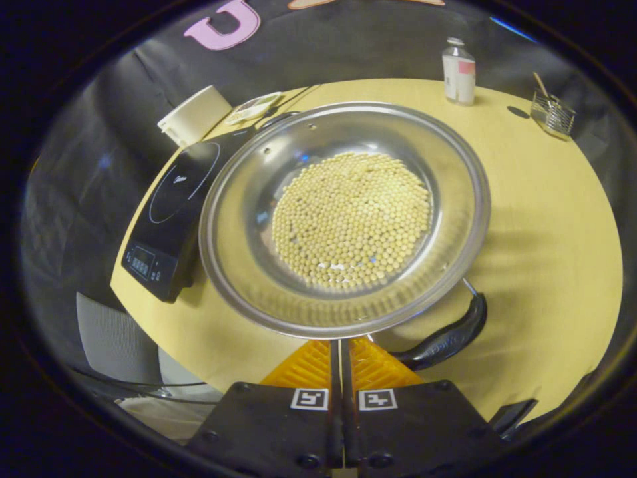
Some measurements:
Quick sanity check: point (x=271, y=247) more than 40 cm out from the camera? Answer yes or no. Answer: No
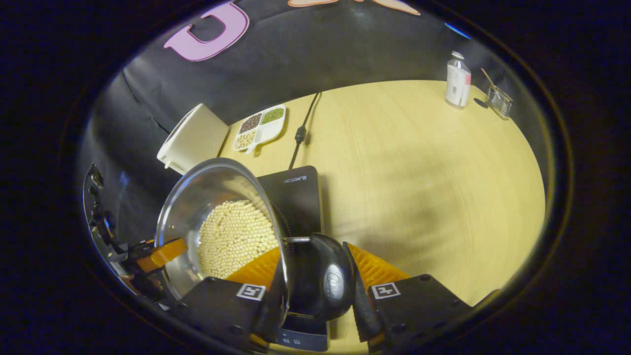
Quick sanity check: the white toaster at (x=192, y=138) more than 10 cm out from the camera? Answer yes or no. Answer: Yes
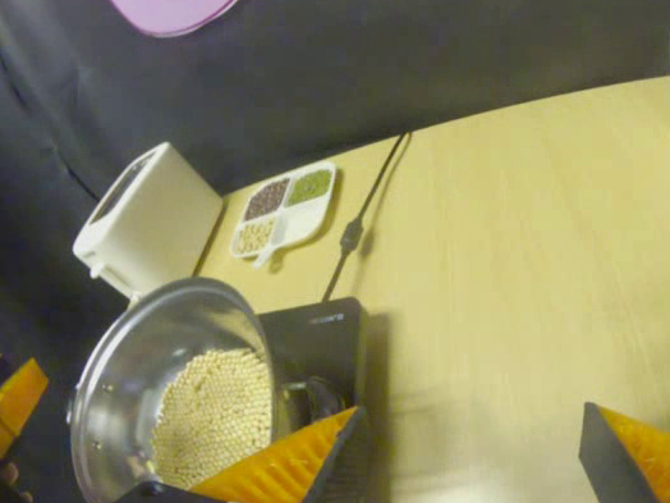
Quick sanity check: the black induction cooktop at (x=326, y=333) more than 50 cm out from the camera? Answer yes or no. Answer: No
